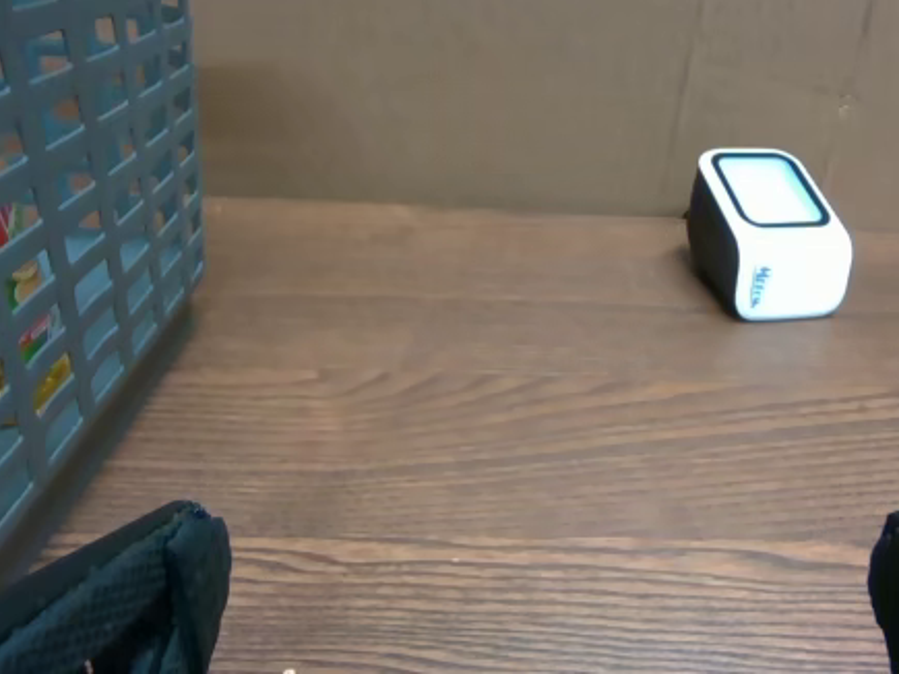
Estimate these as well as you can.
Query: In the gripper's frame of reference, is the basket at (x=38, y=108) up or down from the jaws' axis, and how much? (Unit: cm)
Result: 3.3cm up
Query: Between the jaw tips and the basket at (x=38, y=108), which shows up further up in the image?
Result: the basket at (x=38, y=108)
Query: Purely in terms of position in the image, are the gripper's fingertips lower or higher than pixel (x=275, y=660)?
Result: higher
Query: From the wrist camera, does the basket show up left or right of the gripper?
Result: left
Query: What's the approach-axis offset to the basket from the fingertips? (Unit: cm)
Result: approx. 15.4cm
